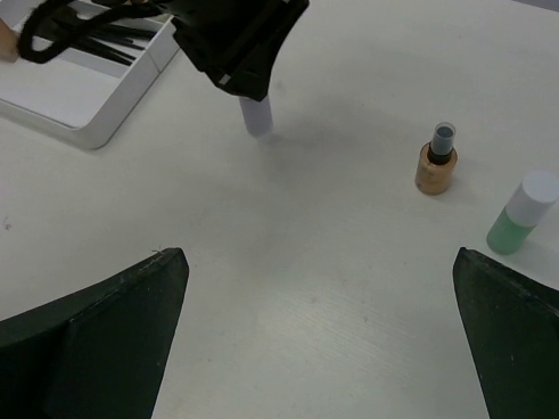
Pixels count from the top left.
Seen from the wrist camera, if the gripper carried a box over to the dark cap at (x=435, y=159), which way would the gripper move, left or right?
right
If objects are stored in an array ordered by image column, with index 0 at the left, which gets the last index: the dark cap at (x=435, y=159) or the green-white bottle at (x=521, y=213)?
the green-white bottle
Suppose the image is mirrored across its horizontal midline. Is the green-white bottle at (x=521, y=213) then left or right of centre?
right
